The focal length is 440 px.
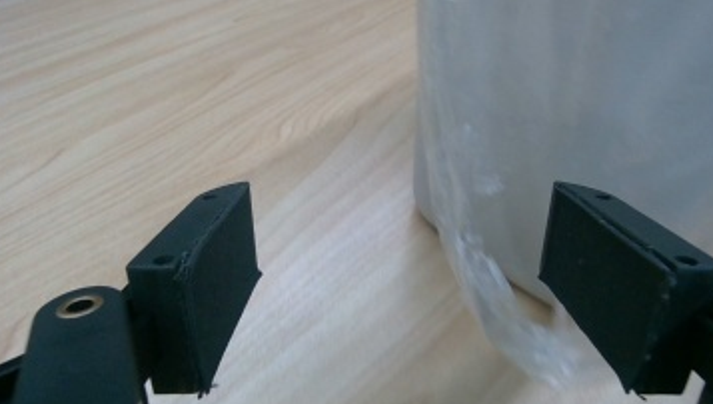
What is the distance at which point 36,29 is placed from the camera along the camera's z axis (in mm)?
343

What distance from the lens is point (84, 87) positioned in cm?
28.8

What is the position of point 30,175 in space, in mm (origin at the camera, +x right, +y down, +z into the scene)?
(-174, -14, 234)

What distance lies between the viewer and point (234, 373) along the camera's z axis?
161 millimetres

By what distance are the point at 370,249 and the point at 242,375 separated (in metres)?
0.07

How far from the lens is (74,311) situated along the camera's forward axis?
6.9cm

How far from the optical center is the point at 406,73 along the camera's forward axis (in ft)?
0.95

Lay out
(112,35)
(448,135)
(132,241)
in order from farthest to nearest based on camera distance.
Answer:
(112,35), (132,241), (448,135)

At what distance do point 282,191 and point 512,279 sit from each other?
0.12m

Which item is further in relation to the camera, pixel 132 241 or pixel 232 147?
pixel 232 147

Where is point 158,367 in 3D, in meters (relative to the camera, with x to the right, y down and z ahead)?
(-0.034, 0.029, 0.076)

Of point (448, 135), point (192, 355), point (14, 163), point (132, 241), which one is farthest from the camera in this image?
point (14, 163)

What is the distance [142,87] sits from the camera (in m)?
0.29

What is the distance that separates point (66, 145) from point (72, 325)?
0.747 feet

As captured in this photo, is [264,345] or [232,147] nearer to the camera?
[264,345]

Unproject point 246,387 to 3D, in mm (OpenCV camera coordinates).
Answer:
(-40, 67, 157)

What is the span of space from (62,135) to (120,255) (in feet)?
0.35

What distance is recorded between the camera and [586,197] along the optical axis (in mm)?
94

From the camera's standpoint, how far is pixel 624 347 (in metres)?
0.08

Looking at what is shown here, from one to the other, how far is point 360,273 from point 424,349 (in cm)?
4.2

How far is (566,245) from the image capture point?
0.316 feet

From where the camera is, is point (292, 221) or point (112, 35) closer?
point (292, 221)
